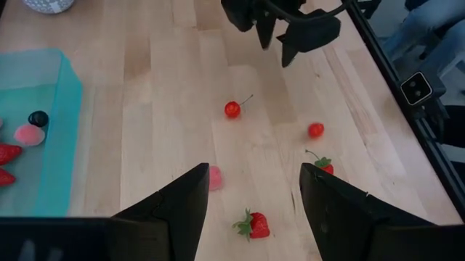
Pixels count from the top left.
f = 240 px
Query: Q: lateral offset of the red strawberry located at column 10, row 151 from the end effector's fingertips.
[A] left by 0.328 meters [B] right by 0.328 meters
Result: A
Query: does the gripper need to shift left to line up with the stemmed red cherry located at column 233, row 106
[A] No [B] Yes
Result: B
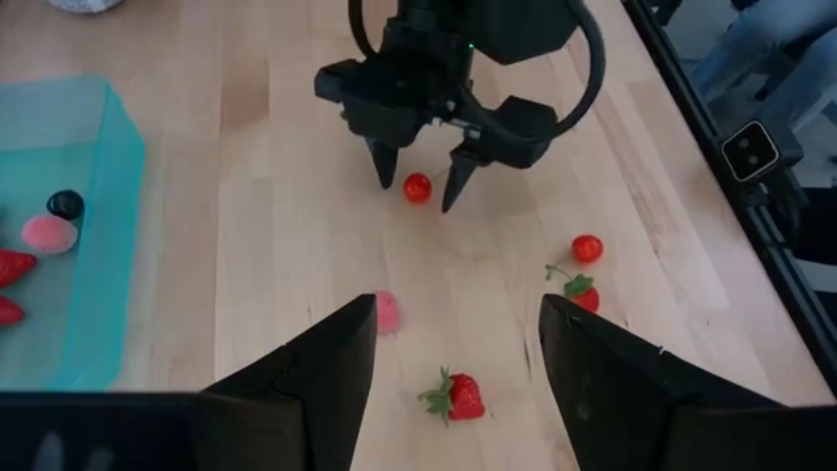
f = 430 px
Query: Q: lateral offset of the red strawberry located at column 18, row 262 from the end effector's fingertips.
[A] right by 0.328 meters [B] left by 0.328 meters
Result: B
